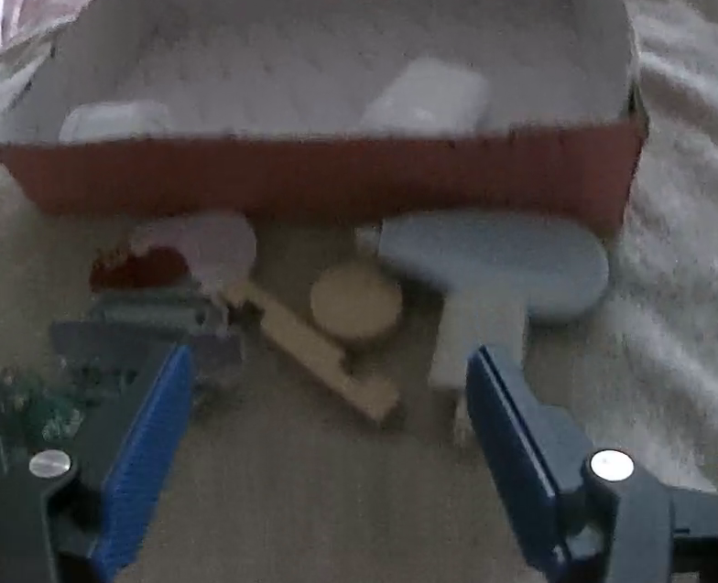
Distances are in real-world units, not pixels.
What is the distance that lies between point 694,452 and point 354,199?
14.6cm

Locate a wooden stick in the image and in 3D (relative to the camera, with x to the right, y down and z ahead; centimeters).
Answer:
[316, 348], at (-1.4, 1.9, 18.1)

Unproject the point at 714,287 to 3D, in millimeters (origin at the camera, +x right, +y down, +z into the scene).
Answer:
(129, 3, 174)

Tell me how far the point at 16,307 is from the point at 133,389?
0.568ft

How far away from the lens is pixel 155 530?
0.165 m

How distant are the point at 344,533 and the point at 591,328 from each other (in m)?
0.102

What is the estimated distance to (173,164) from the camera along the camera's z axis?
200 millimetres

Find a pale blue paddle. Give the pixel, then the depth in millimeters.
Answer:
[494,275], 175 millimeters

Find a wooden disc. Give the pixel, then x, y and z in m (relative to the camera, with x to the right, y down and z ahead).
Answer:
(356, 302), at (-0.001, 0.004, 0.188)

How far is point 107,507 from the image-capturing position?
7.1 cm

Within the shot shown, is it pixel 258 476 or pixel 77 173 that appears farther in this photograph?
pixel 77 173

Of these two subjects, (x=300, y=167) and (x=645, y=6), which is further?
(x=645, y=6)

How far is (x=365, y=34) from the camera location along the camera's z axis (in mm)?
285

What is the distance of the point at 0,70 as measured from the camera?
0.373m

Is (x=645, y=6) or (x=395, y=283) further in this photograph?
(x=645, y=6)

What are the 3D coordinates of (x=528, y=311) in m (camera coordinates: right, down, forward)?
(0.053, 0.007, 0.172)

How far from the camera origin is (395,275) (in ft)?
0.647

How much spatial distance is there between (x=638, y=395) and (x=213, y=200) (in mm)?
172

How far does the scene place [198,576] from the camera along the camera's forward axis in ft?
0.509

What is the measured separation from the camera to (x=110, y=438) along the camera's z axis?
84 mm
